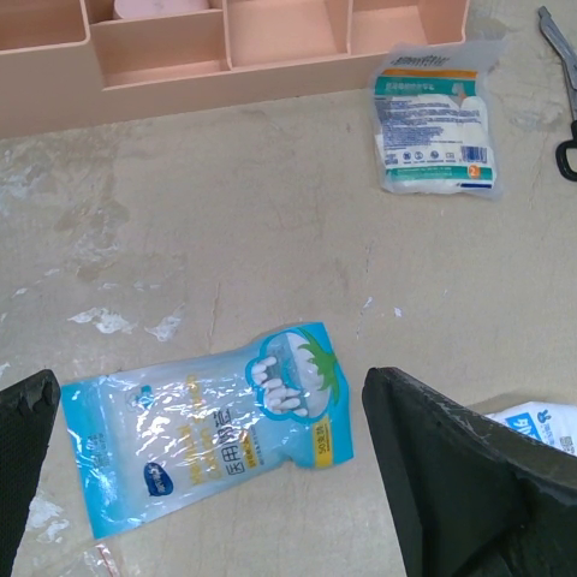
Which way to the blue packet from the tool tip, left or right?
left
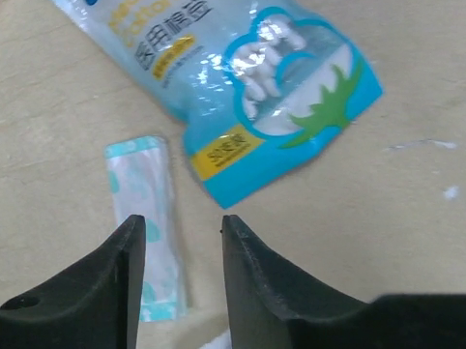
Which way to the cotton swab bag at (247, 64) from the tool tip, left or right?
right
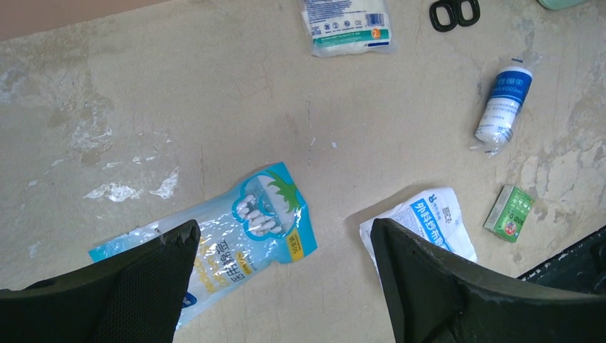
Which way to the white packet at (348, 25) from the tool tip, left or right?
right
